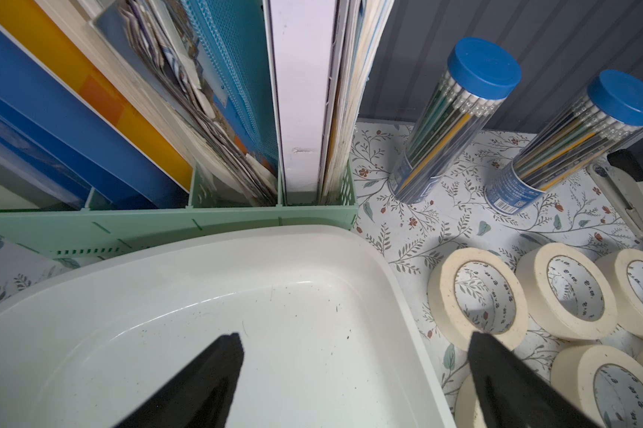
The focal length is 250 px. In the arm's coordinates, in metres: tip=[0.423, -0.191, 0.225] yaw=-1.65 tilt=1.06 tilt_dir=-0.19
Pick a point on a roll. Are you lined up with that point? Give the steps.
Roll: at (475, 293)
Spot straight below the gripper: (315, 368)
Offset right in the picture ≈ 0.208 m
Offset up in the picture ≈ 0.081 m
Picture right, in the arm's axes = (cos(yaw), sin(yaw)) = (cos(-1.65), sin(-1.65)) = (-0.079, -0.997)
Picture up, in the arm's axes = (-sin(yaw), cos(yaw)) = (0.997, -0.079)
Move = offset right × picture right + offset up × picture up = 0.208 × (-0.079, -0.997) + 0.081 × (0.997, -0.079) = (0.064, -0.214) m
New position = tip + move = (0.423, -0.191) + (0.064, -0.214) = (0.487, -0.405) m
Length of the move = √(0.064² + (-0.214)²) = 0.223 m
Lined up (within 0.02 m)? 0.223 ≥ 0.02, so no
